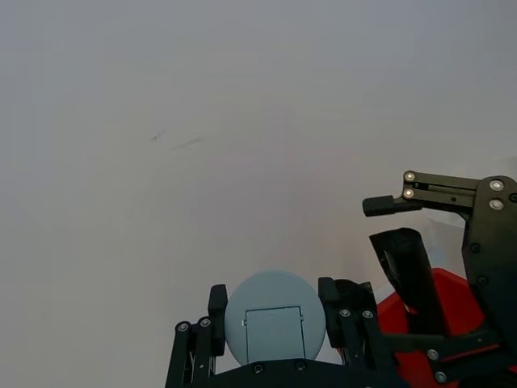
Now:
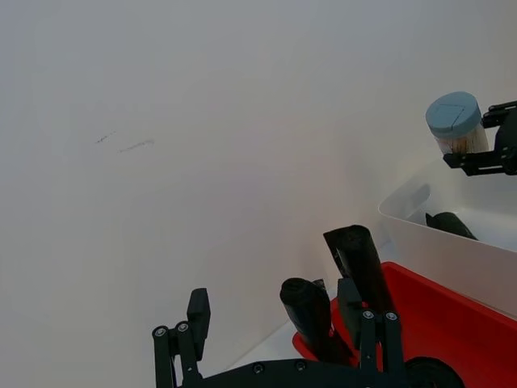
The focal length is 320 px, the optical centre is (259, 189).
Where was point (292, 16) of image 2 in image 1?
[342, 15]
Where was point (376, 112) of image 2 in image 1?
[426, 112]
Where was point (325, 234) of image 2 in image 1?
[371, 237]
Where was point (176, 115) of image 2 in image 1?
[226, 114]
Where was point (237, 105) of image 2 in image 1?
[284, 104]
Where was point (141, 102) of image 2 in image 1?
[194, 101]
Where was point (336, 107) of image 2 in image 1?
[384, 106]
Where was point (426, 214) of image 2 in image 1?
hidden
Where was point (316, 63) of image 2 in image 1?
[364, 62]
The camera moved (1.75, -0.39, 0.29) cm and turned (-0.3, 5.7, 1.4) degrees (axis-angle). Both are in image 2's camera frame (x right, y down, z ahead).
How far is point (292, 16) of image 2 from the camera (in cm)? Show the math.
In image 1: (342, 15)
Lens distortion: small
Without the rotation = (342, 15) rotated by (0.3, -5.7, -1.4) degrees = (305, 15)
Parallax in x = 305 − 292 = 13 px
Pixels from centre = 305 − 259 = 46 px
Depth = (focal length × move right − pixels from centre × move ahead) ÷ parallax = (320 × 1.75 − 46 × 0.29) ÷ 13 = (560 − 13.34) ÷ 13 = 546.66 ÷ 13 = 42.1 cm
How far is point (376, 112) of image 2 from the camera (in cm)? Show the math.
In image 1: (426, 112)
Lens distortion: small
Without the rotation = (426, 112) rotated by (0.3, -5.7, -1.4) degrees = (386, 110)
Parallax in x = 386 − 376 = 10 px
Pixels from centre = 386 − 259 = 127 px
Depth = (focal length × move right − pixels from centre × move ahead) ÷ parallax = (320 × 1.75 − 127 × 0.29) ÷ 10 = (560 − 36.83) ÷ 10 = 523.17 ÷ 10 = 52.3 cm
